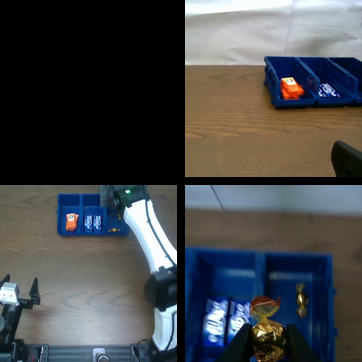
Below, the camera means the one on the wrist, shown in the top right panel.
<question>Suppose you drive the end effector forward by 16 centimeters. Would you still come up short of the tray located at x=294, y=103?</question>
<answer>Yes.</answer>
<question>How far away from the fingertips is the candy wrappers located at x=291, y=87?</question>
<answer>Approximately 32.6 centimeters.</answer>
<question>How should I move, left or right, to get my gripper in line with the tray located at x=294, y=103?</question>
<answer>Right.</answer>
